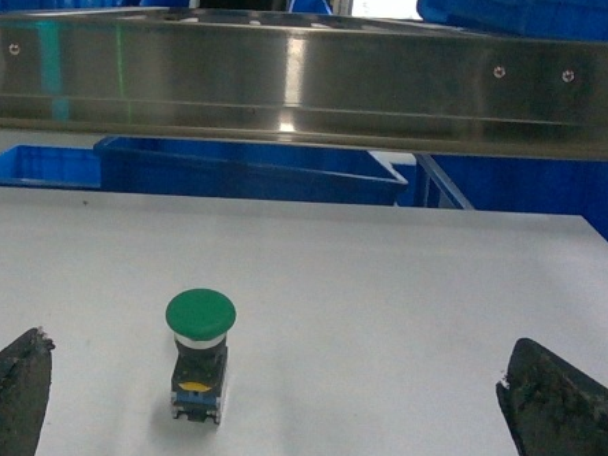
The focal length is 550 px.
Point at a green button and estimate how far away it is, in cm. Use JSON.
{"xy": [200, 351], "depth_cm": 29.9}
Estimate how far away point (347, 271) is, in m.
0.470
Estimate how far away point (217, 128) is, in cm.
49.2
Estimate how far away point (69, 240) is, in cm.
49.0
